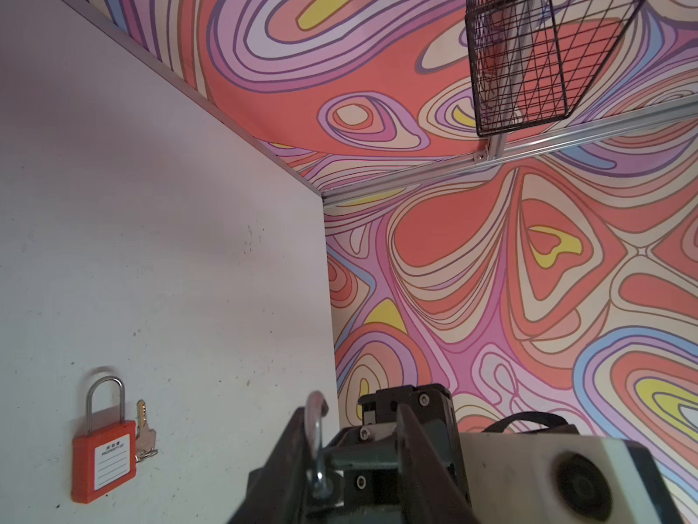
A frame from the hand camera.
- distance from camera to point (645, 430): 21.6 in
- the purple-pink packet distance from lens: not found
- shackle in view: YES
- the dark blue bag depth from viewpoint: no dark blue bag in view
